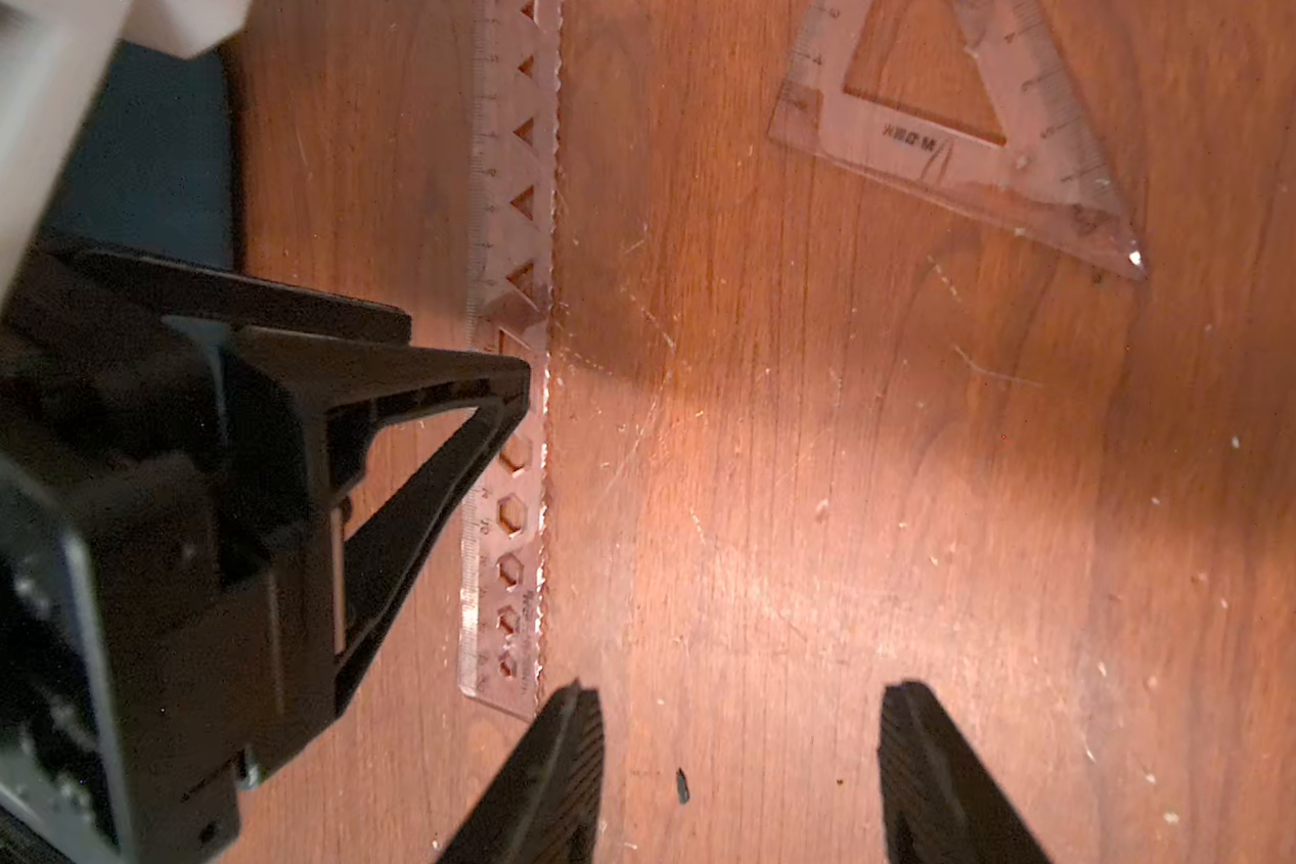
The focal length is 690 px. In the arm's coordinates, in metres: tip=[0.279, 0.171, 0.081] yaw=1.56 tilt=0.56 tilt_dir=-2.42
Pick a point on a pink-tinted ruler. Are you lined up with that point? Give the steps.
Pink-tinted ruler: pixel (515, 47)
Going straight down, the gripper lands at: (871, 556)
Error right in the picture ≈ -0.101 m
Error up in the picture ≈ 0.120 m
Picture right, in the arm's axes = (cos(yaw), sin(yaw)) = (cos(1.56), sin(1.56)) = (0.011, 1.000)
Picture up, in the arm's axes = (-sin(yaw), cos(yaw)) = (-1.000, 0.011)
Move = error right · picture right + error up · picture up = -0.101 · (0.011, 1.000) + 0.120 · (-1.000, 0.011) = (-0.121, -0.100) m
Goal = tip + move = (0.279, 0.171) + (-0.121, -0.100) = (0.158, 0.071) m
Distance to move = √((-0.121)² + (-0.100)²) = 0.157 m
Lined up (within 0.02 m)? 0.157 ≥ 0.02, so no
